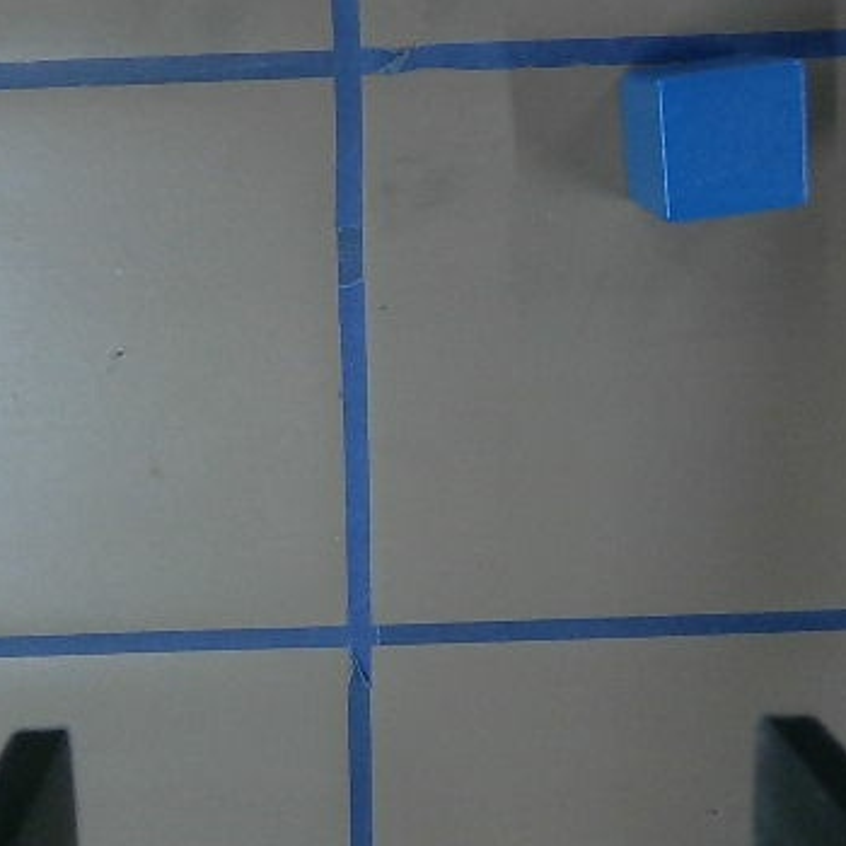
To pick up the blue block, how wide is it across?
=> About 6.5 centimetres
